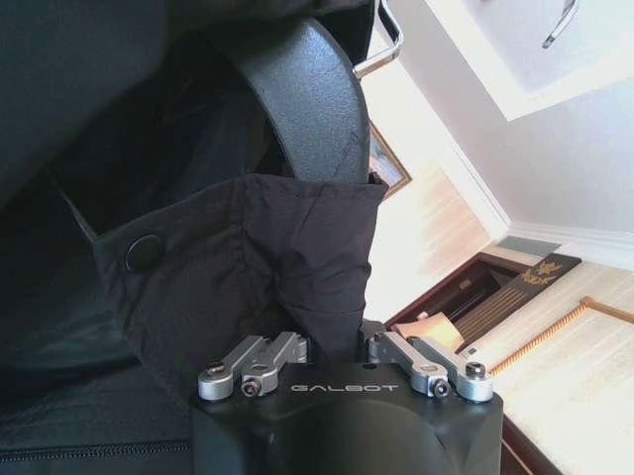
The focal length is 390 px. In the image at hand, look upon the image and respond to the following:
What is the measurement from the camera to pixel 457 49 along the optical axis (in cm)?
263.0

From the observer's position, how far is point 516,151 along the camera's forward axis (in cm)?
283.3

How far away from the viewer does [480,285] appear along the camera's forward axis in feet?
11.859

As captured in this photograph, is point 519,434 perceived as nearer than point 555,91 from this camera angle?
Yes

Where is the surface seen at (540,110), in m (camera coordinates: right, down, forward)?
(1.364, -0.780, 2.301)

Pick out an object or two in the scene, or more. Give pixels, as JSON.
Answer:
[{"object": "coat", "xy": [333, 297]}, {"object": "snap button", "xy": [142, 254]}]

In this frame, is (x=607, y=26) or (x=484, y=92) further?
(x=484, y=92)

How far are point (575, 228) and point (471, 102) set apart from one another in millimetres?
1210

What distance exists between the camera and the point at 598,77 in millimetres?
1869

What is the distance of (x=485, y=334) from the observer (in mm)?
2543

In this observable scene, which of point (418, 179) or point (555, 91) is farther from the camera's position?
point (418, 179)

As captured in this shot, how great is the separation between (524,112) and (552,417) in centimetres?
180.2

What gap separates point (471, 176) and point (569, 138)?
4.664ft

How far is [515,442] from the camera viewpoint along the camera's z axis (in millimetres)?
1639

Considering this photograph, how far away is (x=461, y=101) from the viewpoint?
3047mm

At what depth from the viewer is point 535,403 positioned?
1.828 metres

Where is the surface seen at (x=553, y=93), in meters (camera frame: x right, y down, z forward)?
(1.397, -0.854, 2.228)

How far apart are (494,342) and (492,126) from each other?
62.24 inches
